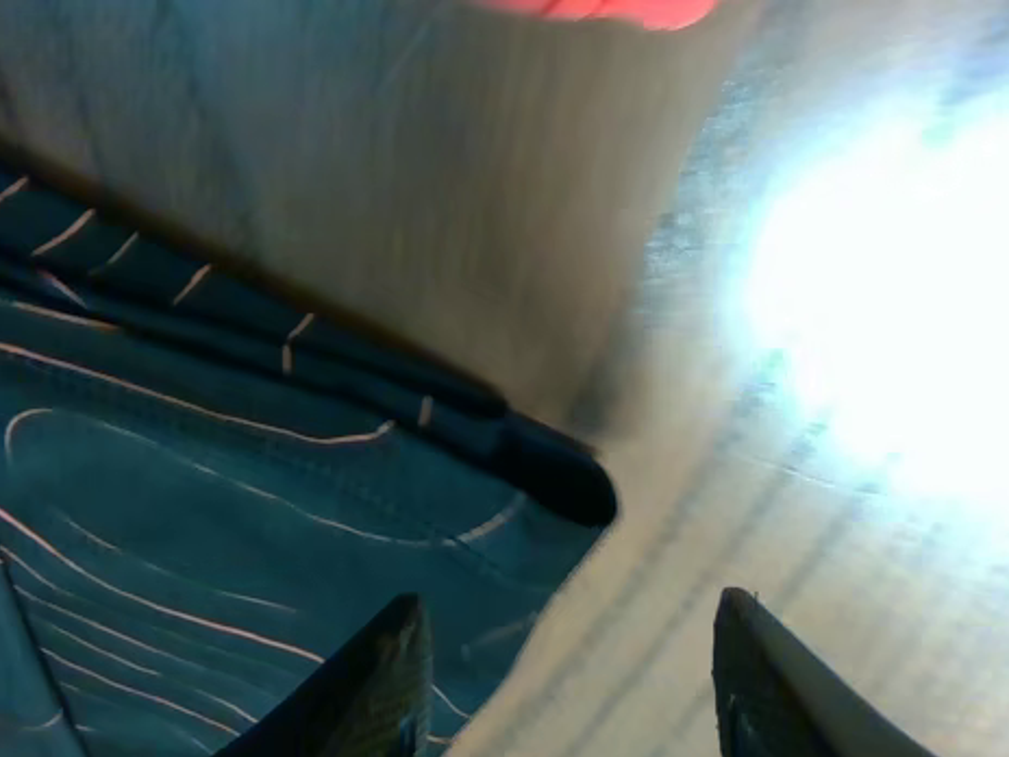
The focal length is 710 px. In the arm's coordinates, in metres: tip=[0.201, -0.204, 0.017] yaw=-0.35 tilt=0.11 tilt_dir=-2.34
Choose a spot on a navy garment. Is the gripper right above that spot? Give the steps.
Navy garment: pixel (185, 475)
Spot straight below the gripper: (576, 493)
Offset right in the picture ≈ -0.069 m
Offset up in the picture ≈ 0.002 m
Picture right, in the arm's axes = (cos(yaw), sin(yaw)) = (cos(-0.35), sin(-0.35)) = (0.939, -0.343)
Picture up, in the arm's axes = (-sin(yaw), cos(yaw)) = (0.343, 0.939)
Move = offset right * picture right + offset up * picture up = -0.069 * (0.939, -0.343) + 0.002 * (0.343, 0.939) = (-0.064, 0.026) m
New position = tip + move = (0.201, -0.204) + (-0.064, 0.026) = (0.137, -0.178) m
Distance to move = sqrt((-0.064)^2 + 0.026^2) = 0.069 m
Lined up (within 0.02 m)? 0.069 >= 0.02, so no
